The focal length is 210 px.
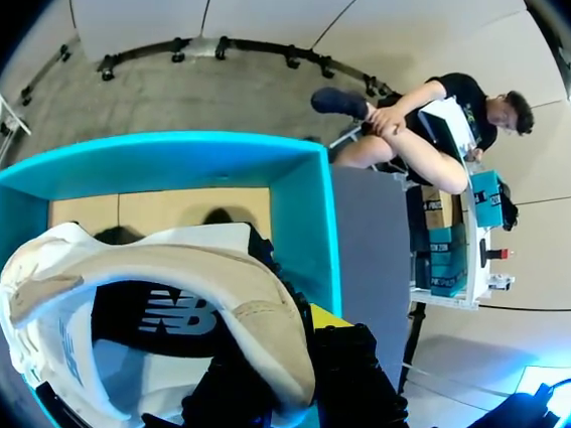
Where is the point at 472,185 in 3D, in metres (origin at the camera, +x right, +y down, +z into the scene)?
(0.982, -0.171, 0.789)

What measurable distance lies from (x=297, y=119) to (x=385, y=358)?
1.307 m

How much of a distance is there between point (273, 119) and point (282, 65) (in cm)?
52.6

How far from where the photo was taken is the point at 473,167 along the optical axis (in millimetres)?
790

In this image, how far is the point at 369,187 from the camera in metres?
0.389

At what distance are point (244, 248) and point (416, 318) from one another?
1975 millimetres

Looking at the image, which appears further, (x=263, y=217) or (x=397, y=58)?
(x=397, y=58)

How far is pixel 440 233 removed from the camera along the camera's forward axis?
1004 mm

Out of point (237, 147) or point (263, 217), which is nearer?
point (237, 147)

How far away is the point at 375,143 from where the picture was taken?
0.736 m

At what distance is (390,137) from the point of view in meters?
0.678

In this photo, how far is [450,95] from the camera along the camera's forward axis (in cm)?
65.8

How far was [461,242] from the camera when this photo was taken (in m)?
1.038

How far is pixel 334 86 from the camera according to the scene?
1456 millimetres

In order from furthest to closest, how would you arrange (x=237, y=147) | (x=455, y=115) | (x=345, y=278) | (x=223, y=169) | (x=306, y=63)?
(x=306, y=63)
(x=455, y=115)
(x=345, y=278)
(x=223, y=169)
(x=237, y=147)

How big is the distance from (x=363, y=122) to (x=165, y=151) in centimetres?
85.6

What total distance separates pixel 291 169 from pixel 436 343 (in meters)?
1.916

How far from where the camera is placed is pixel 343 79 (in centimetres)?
152.2

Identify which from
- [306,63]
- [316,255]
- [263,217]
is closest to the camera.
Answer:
[316,255]

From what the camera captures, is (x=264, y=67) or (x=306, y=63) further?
(x=306, y=63)

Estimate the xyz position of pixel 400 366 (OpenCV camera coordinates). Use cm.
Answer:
(28.9, 38.3, 37.6)

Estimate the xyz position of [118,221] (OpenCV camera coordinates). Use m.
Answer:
(-0.214, 0.005, 0.209)

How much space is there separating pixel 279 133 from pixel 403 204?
3.113 feet
